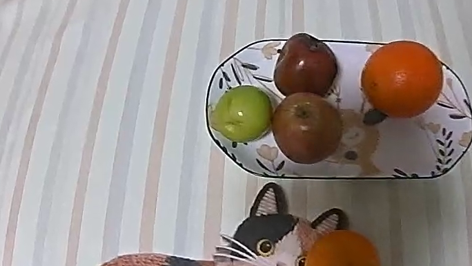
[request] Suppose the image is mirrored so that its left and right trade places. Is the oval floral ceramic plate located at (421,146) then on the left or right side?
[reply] left
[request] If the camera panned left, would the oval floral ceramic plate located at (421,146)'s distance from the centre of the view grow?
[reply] yes
